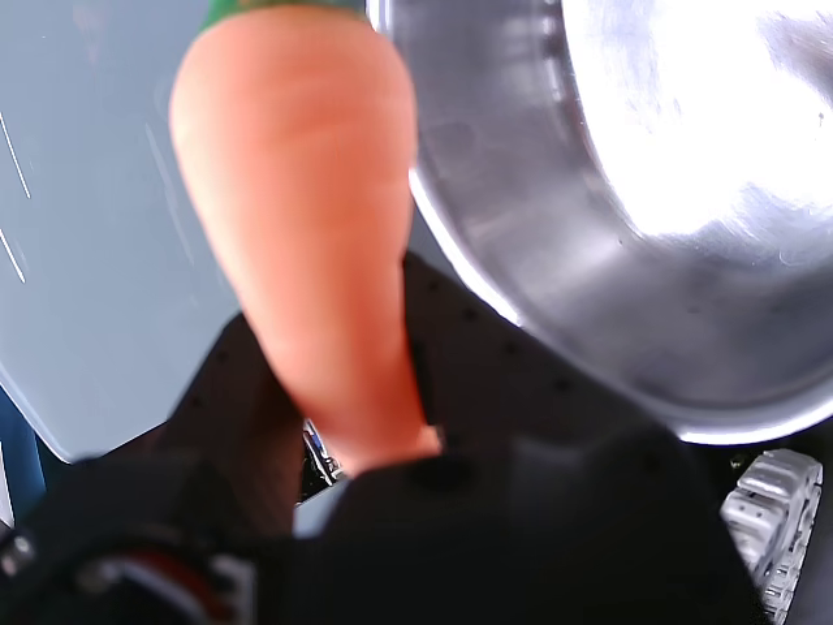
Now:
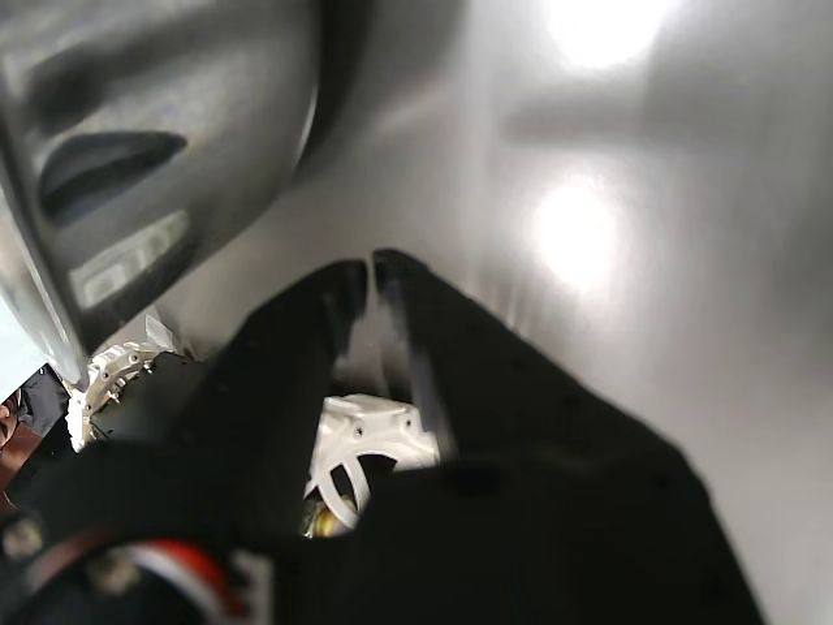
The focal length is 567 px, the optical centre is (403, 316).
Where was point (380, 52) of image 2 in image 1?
out of view
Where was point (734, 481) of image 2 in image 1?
out of view
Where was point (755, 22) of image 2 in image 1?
out of view
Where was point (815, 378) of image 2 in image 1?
out of view
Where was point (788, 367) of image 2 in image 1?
out of view
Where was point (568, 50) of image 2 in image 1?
out of view
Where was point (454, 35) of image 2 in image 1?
out of view
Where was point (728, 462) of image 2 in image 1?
out of view
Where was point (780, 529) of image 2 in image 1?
out of view
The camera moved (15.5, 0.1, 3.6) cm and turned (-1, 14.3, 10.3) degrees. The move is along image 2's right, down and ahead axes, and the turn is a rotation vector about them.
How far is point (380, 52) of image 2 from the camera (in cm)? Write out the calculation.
Same point in image 1: out of view, so can't triangulate
Estimated depth: about 13.6 cm
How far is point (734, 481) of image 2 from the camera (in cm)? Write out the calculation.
Same point in image 1: out of view, so can't triangulate
Estimated depth: about 14.5 cm
